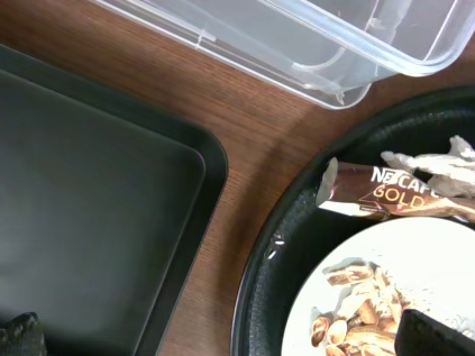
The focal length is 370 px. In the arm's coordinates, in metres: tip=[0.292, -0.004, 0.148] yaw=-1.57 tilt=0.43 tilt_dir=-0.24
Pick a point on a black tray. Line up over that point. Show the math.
Black tray: pixel (44, 186)
Spot straight below the gripper: (197, 244)
Error right in the picture: about -0.100 m
Error up in the picture: about 0.036 m
Picture right, in the arm's axes = (cos(yaw), sin(yaw)) = (cos(-1.57), sin(-1.57)) = (0.001, -1.000)
Picture up, in the arm's axes = (-sin(yaw), cos(yaw)) = (1.000, 0.001)
Move = error right * picture right + error up * picture up = -0.100 * (0.001, -1.000) + 0.036 * (1.000, 0.001) = (0.036, 0.100) m
Goal = tip + move = (0.292, -0.004) + (0.036, 0.100) = (0.328, 0.096) m
Length of the move = sqrt(0.036^2 + 0.100^2) = 0.106 m
Lined up before moving (within 0.02 m)? 0.106 >= 0.02, so no
